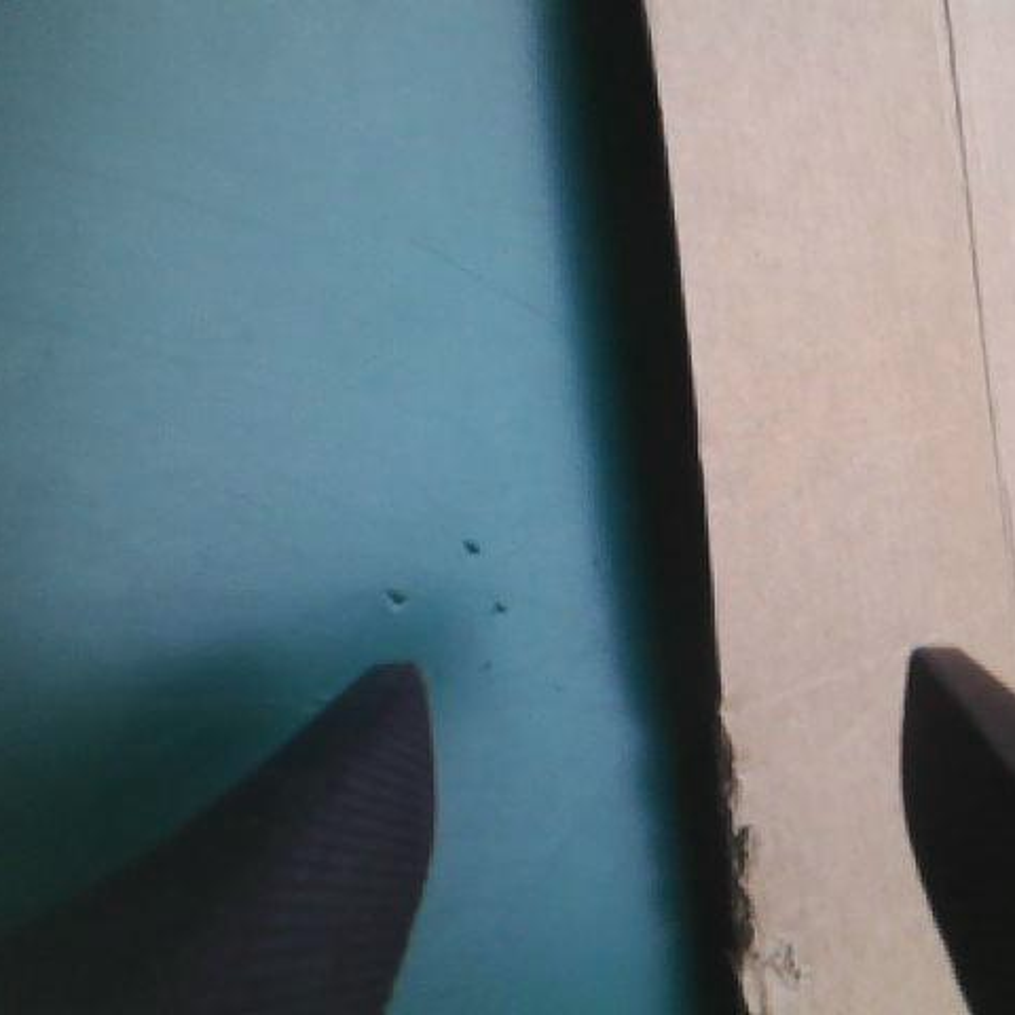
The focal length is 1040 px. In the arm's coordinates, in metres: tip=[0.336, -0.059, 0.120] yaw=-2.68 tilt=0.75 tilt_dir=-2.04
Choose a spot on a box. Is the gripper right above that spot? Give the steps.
Box: at (939, 320)
Where the gripper would land: (486, 685)
Offset right in the picture ≈ 0.110 m
Offset up in the picture ≈ 0.065 m
Picture right, in the arm's axes = (cos(yaw), sin(yaw)) = (cos(-2.68), sin(-2.68)) = (-0.895, -0.445)
Picture up, in the arm's axes = (-sin(yaw), cos(yaw)) = (0.445, -0.895)
Move = offset right × picture right + offset up × picture up = 0.110 × (-0.895, -0.445) + 0.065 × (0.445, -0.895) = (-0.070, -0.107) m
Goal = tip + move = (0.336, -0.059) + (-0.070, -0.107) = (0.266, -0.166) m
Distance to move = √((-0.070)² + (-0.107)²) = 0.128 m
Lined up (within 0.02 m)? 0.128 ≥ 0.02, so no
